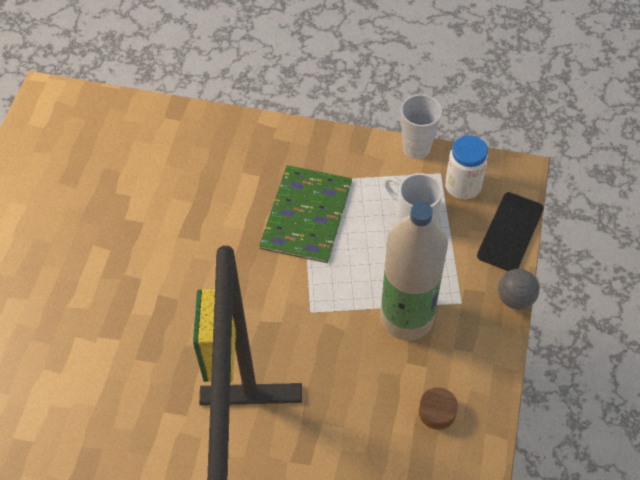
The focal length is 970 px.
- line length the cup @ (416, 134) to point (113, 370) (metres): 0.7
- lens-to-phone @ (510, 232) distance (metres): 1.7
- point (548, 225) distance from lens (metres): 2.8
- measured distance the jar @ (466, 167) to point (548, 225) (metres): 1.2
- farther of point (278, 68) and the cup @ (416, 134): point (278, 68)
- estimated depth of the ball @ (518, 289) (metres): 1.5
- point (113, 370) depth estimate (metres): 1.5
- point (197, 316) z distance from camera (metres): 1.1
